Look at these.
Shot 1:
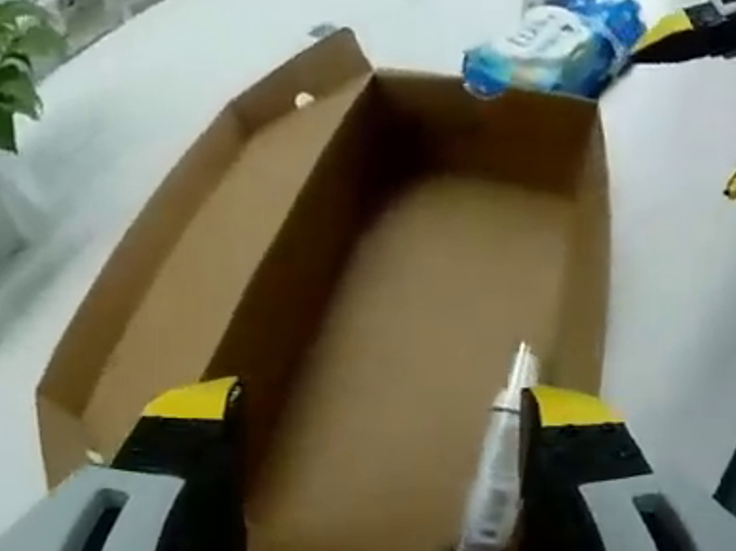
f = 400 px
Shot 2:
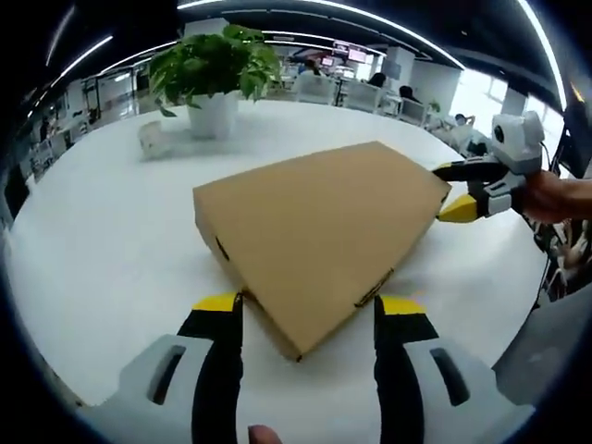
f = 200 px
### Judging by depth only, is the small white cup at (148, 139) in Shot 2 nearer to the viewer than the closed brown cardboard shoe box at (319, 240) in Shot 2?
no

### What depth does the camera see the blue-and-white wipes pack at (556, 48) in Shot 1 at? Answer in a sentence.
The blue-and-white wipes pack at (556, 48) in Shot 1 is at a depth of 0.274 m.

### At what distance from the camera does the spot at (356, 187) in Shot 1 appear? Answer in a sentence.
From the lens, the spot at (356, 187) in Shot 1 is about 0.261 m away.

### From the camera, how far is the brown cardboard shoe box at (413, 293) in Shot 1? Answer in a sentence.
The camera is separated from the brown cardboard shoe box at (413, 293) in Shot 1 by 0.257 m.

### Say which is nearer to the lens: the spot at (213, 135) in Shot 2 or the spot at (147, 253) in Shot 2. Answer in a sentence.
Between the spot at (147, 253) in Shot 2 and the spot at (213, 135) in Shot 2, the nearer to the camera turns out to be the spot at (147, 253) in Shot 2.

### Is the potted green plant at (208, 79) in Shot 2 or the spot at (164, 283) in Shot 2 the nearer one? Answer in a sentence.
Looking at the potted green plant at (208, 79) in Shot 2 and the spot at (164, 283) in Shot 2, what sits nearer the lens is the spot at (164, 283) in Shot 2.

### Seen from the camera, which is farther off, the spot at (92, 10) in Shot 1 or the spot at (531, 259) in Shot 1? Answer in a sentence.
Between the spot at (92, 10) in Shot 1 and the spot at (531, 259) in Shot 1, the more distant from the lens is the spot at (92, 10) in Shot 1.

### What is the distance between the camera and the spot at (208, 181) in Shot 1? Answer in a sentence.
The estimated depth of the spot at (208, 181) in Shot 1 from the camera is 0.315 m.

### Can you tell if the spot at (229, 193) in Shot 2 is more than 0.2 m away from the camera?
no

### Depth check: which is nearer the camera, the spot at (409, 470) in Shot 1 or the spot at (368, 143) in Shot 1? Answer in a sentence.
The nearer to the camera, of the spot at (409, 470) in Shot 1 and the spot at (368, 143) in Shot 1, is the spot at (409, 470) in Shot 1.

